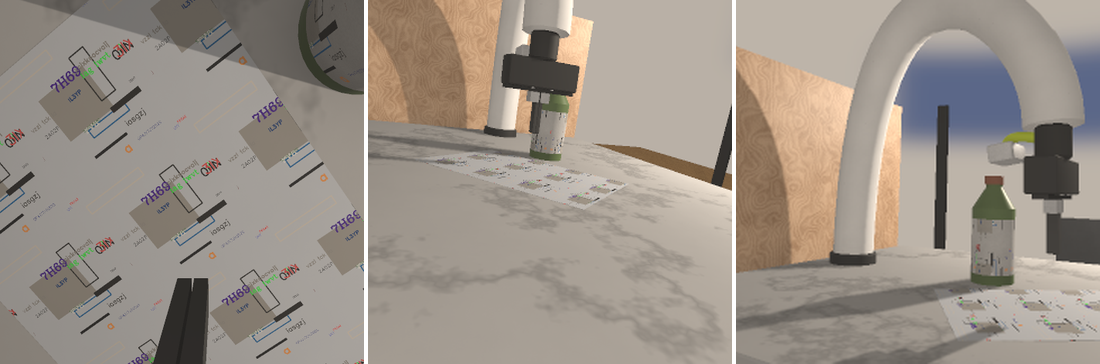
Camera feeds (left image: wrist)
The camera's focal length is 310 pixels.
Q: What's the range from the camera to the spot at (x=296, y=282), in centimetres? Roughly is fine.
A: 18 centimetres
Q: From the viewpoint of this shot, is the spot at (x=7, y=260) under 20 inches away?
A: Yes
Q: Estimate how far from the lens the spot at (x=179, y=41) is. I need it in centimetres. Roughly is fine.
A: 17 centimetres
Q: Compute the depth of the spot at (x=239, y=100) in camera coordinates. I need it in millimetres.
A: 170 millimetres
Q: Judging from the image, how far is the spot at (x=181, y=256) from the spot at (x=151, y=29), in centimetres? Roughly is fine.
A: 13 centimetres
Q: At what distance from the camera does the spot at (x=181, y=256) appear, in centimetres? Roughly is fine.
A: 19 centimetres
